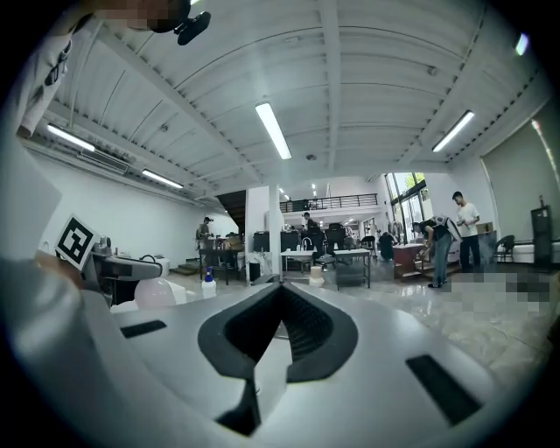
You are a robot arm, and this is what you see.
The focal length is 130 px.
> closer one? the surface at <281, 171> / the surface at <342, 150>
The surface at <342, 150>.
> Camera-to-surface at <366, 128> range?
1.83 meters.
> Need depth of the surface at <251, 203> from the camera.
4.20 meters.
